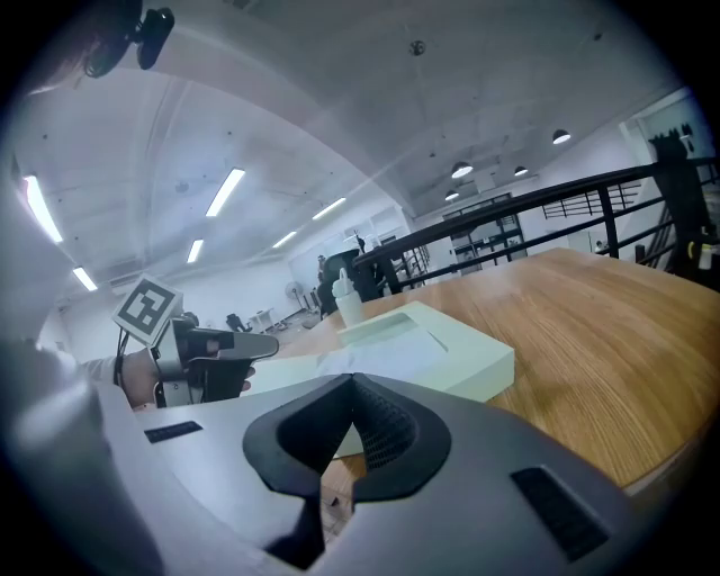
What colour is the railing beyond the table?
The railing is black.
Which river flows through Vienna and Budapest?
The Danube
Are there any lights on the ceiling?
Yes, there are several lights on the ceiling.
Quick one: pixel (415,344) nearer the lens than the spot @ (450,350)? Answer in JSON.
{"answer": false}
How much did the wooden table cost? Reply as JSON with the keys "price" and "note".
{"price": null, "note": "The photo can't show what the table cost."}
